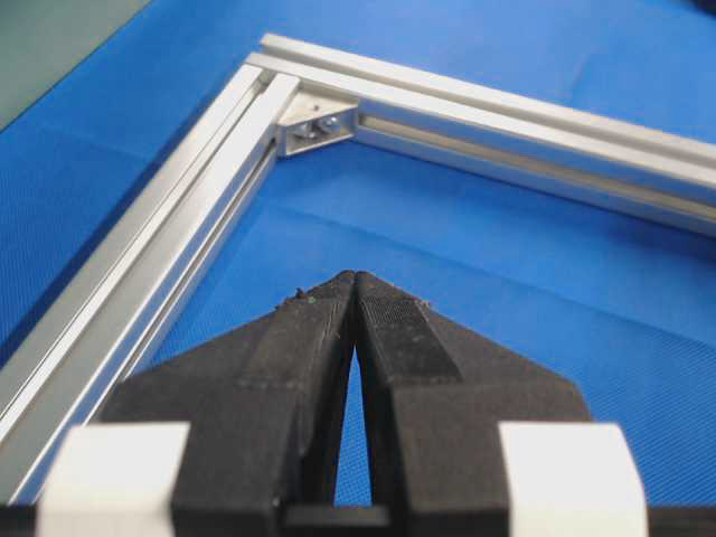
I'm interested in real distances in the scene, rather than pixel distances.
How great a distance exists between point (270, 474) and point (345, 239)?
0.237 meters

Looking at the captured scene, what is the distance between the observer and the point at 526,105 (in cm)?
32.7

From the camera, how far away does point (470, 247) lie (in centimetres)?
30.0

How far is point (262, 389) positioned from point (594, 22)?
42.2 cm

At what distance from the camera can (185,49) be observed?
38.2 centimetres

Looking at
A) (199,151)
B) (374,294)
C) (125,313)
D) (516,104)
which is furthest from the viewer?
(516,104)

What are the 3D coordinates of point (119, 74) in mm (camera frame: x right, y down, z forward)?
(-115, -97, 362)

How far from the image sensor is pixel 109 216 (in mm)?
297

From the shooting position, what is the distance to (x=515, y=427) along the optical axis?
0.221 feet

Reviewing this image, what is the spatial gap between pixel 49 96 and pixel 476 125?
206 millimetres

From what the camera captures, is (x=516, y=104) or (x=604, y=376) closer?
(x=604, y=376)

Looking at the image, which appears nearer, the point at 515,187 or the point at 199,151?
the point at 199,151

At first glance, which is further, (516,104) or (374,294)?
(516,104)

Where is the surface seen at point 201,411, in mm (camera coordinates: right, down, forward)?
(-14, 15, 70)

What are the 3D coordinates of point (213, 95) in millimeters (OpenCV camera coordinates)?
(-66, -84, 356)

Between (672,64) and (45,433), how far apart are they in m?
0.378

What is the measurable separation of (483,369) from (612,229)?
257 mm

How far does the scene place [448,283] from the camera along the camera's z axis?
28.6cm

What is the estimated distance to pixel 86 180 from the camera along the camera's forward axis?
1.018ft

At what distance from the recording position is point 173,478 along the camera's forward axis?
63mm

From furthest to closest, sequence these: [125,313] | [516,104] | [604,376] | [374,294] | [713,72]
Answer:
1. [713,72]
2. [516,104]
3. [604,376]
4. [125,313]
5. [374,294]

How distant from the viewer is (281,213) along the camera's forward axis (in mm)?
306

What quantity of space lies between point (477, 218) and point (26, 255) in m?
0.187
